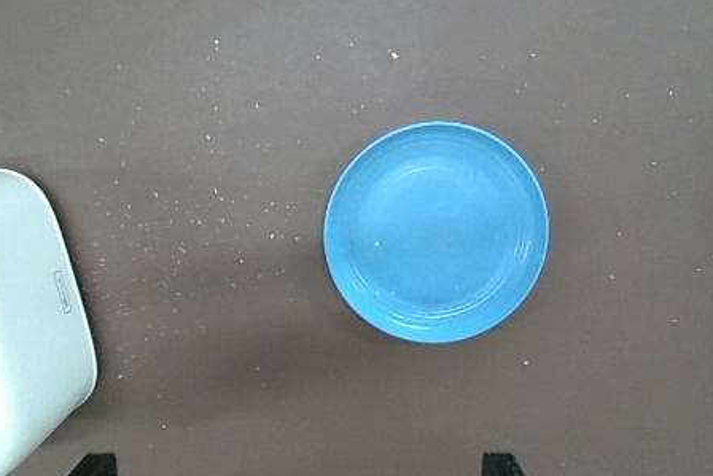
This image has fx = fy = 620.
[request] For the blue plate seen at (436, 217), is its width over 40 centimetres?
[reply] No
